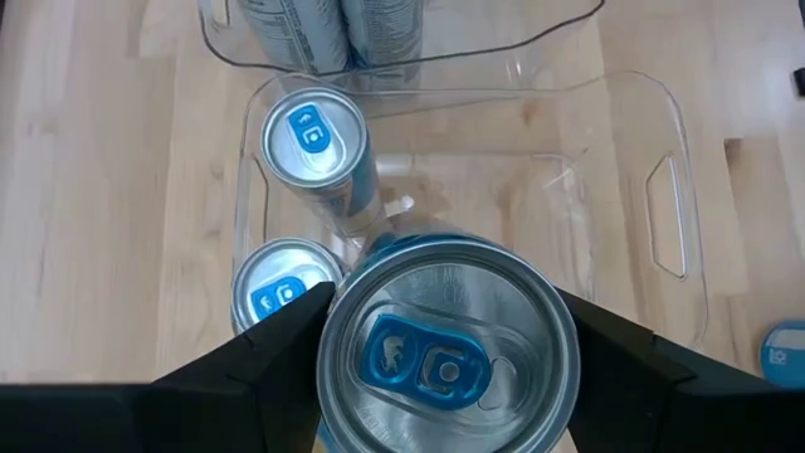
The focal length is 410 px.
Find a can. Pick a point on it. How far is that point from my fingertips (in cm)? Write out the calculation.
Where the fingertips would meet: at (443, 301), depth ≈ 11.0 cm
Can: at (317, 150), depth ≈ 19.7 cm
Ahead = object depth - fingertip depth = 19.7 - 11.0 = 8.7 cm
Right of the fingertips ≈ -5.3 cm
Down from the fingertips ≈ -5.8 cm
Distance = √(ahead² + right² + down²) = √(8.7² + (-5.3)² + (-5.8)²) = 11.7 cm
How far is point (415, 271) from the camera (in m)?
0.078
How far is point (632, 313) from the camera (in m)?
0.320
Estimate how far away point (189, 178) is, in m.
0.339
